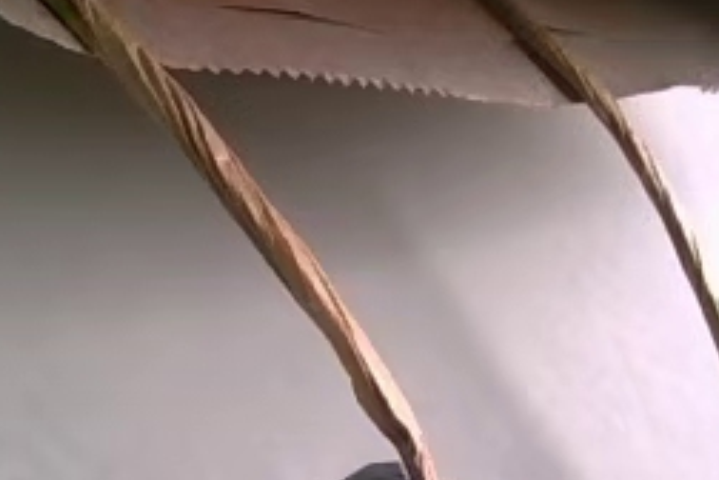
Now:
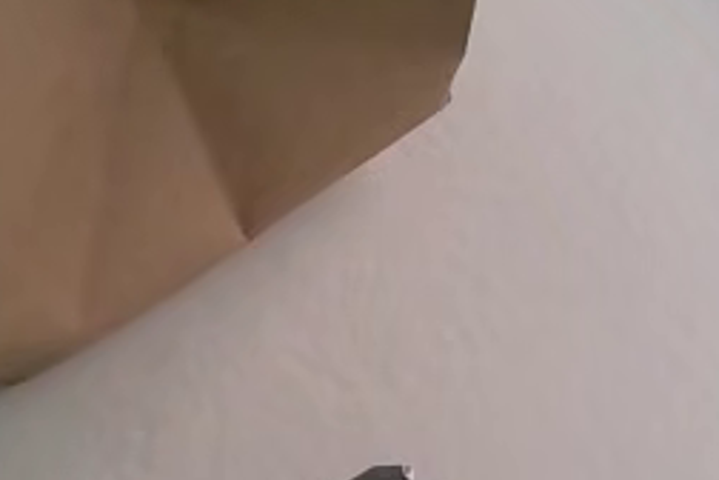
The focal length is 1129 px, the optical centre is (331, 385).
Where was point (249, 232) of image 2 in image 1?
out of view
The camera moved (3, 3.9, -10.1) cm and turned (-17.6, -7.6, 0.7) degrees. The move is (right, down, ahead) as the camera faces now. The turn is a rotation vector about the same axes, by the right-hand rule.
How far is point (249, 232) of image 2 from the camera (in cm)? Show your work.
In image 1: out of view, so can't triangulate
Depth by eye ≈ 21.4 cm
